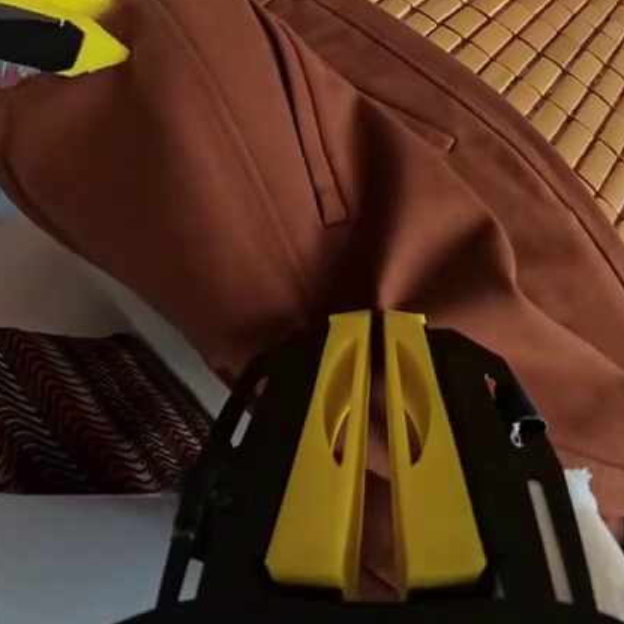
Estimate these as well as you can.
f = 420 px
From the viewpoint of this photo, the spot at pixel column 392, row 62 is 24 cm away.
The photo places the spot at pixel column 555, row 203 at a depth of 22 cm.
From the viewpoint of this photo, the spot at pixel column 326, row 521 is 7 cm away.
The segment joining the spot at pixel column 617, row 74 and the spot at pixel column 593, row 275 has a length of 19 cm.
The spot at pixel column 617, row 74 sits 24 cm from the camera.
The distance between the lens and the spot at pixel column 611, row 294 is 21 cm.
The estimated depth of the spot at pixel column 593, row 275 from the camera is 21 cm.
